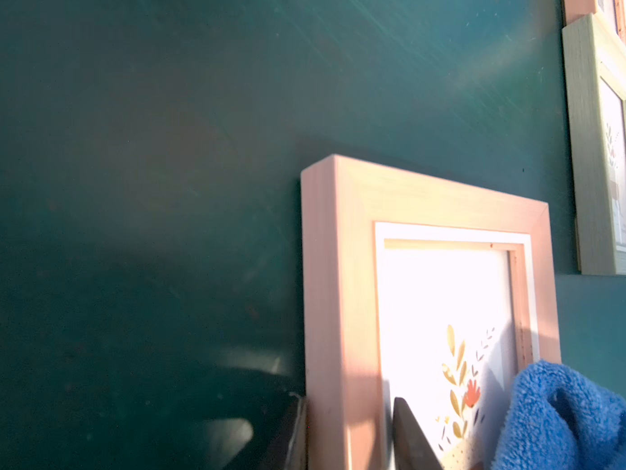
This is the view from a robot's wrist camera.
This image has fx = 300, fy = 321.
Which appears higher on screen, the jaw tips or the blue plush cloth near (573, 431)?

The jaw tips

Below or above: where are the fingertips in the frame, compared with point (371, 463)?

Above

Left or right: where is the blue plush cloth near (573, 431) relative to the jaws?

Right

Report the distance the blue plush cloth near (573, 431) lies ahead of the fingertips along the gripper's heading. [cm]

About 0.6 centimetres

